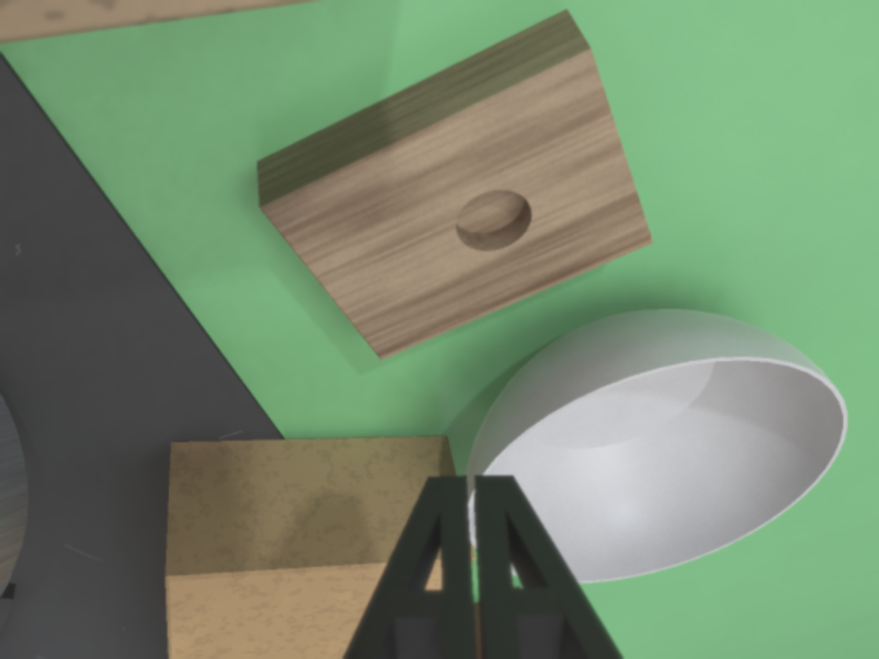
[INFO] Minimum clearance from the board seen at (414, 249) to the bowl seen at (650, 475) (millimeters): 15
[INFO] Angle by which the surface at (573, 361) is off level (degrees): 70
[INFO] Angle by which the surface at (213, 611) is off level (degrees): 0
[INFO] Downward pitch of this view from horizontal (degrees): 42
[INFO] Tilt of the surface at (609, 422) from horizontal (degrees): 0
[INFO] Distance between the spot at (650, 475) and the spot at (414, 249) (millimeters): 121
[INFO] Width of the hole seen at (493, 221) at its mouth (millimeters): 15
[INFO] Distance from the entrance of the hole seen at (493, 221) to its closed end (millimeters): 6
